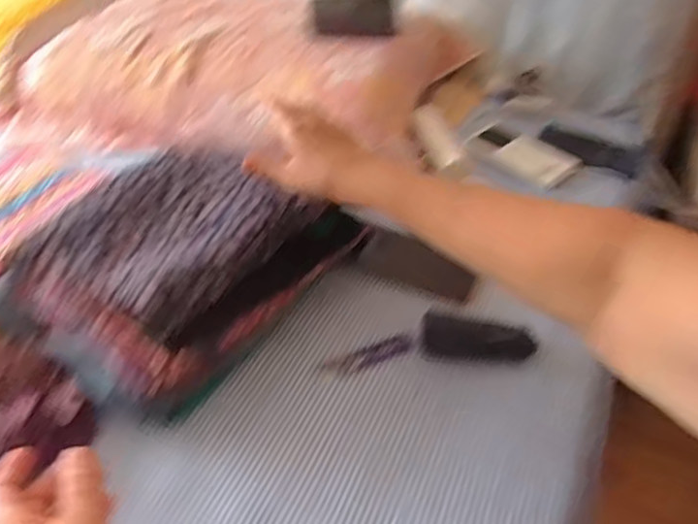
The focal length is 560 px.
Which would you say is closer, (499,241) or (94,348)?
(499,241)

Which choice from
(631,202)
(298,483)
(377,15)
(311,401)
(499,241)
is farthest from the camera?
(377,15)

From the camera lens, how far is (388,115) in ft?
2.60

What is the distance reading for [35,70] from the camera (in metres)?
0.92

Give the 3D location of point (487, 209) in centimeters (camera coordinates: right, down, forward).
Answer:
(10.3, -4.0, 42.1)

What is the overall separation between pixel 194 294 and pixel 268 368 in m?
0.11

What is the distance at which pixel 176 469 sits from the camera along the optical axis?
0.47m

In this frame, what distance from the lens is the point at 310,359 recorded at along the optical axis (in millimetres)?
562

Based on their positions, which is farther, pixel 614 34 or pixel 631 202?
pixel 614 34

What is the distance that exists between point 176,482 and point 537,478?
0.986 ft

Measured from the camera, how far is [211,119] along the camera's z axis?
32.64 inches

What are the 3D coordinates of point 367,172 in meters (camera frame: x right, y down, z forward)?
(0.016, -0.073, 0.463)

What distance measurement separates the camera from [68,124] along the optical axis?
91.2cm

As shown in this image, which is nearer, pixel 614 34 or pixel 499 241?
pixel 499 241

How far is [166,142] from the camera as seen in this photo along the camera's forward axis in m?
0.85

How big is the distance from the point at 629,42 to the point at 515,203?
2.103 ft

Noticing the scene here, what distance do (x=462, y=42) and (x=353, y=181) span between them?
590 millimetres

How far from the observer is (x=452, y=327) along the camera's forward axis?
55.7cm

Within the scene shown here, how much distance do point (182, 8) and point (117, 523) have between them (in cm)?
86.2

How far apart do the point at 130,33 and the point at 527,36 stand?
650mm

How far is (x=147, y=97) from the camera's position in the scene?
82.3cm

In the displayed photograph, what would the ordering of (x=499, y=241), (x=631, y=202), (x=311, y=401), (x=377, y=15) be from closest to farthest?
(x=499, y=241), (x=311, y=401), (x=631, y=202), (x=377, y=15)

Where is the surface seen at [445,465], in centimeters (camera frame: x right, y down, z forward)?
(8.6, 18.0, 50.0)
